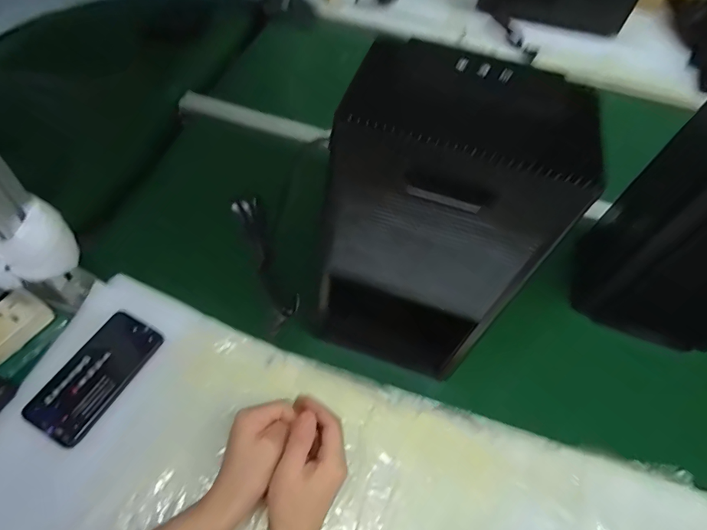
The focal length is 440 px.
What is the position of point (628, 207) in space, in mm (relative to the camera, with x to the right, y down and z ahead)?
(369, -77, 614)

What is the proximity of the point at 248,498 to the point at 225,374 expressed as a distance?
0.158m

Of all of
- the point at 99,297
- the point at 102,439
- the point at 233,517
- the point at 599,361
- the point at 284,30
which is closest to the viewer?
the point at 233,517

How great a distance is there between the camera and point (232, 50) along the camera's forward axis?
986mm

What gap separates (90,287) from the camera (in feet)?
1.810

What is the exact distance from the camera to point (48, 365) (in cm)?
50.0

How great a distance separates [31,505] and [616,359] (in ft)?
2.459

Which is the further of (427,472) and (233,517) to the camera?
(427,472)

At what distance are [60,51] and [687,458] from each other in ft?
4.430

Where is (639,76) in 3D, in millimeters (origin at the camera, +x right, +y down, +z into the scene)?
(666, -442, 1065)

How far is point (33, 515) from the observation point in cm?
41.2

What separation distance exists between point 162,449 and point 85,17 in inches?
41.63

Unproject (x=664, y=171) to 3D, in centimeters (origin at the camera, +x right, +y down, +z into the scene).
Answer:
(37.4, -11.3, 55.3)

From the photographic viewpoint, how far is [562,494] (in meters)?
0.489

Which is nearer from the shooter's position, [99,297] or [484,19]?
[99,297]

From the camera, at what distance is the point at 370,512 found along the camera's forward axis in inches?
18.40

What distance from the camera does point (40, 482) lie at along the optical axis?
1.407ft

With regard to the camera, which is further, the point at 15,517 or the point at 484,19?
the point at 484,19

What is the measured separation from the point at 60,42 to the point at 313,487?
1.111 m

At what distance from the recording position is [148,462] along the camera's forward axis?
463 millimetres

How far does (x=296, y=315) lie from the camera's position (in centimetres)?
53.6

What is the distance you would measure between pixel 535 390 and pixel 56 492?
0.659m

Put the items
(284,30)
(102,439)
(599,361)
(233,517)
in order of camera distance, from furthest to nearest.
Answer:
1. (284,30)
2. (599,361)
3. (102,439)
4. (233,517)
